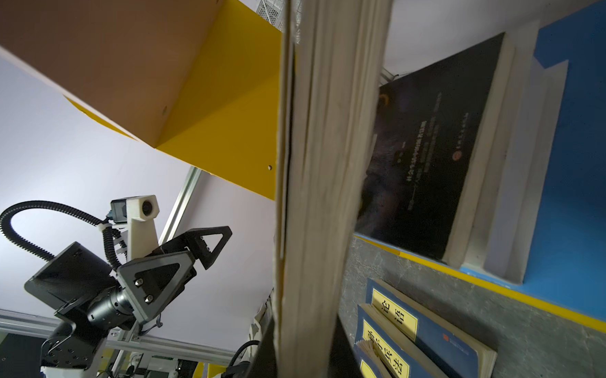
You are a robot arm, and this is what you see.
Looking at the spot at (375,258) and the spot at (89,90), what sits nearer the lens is the spot at (89,90).
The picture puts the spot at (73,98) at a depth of 10.7 centimetres.
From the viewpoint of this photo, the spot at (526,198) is 15.2 centimetres away.
